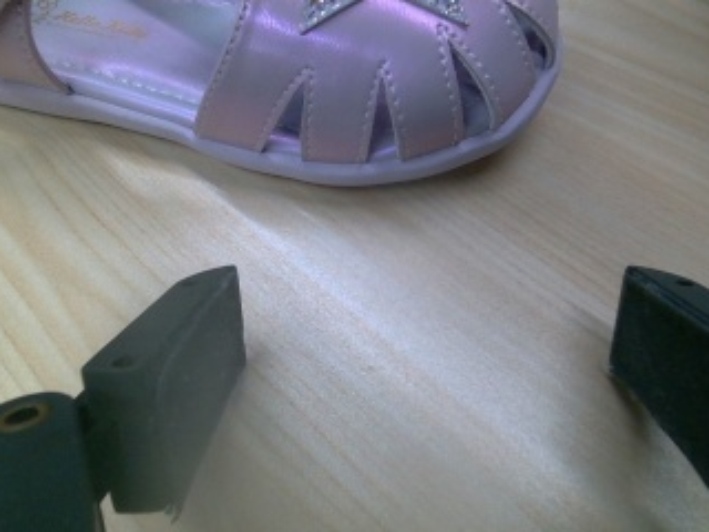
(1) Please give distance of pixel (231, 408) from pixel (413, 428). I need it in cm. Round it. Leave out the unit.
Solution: 4
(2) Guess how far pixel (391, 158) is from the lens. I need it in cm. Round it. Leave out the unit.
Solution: 11
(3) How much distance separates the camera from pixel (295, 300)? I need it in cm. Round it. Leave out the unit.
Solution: 11
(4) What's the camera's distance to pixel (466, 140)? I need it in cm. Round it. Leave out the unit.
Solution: 11
